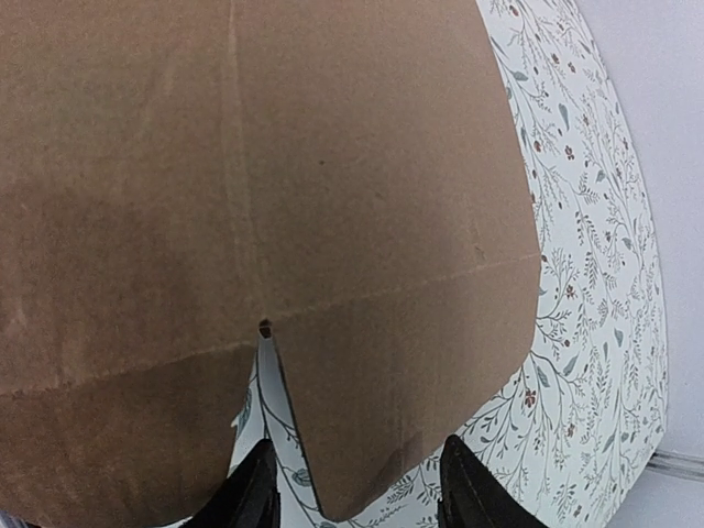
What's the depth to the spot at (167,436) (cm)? 7.3 centimeters
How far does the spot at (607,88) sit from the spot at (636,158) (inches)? 4.4 inches
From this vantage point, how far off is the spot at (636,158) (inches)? 17.0 inches
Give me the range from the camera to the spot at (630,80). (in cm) 40.7 centimeters
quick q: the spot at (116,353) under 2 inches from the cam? no
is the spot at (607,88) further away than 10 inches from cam yes
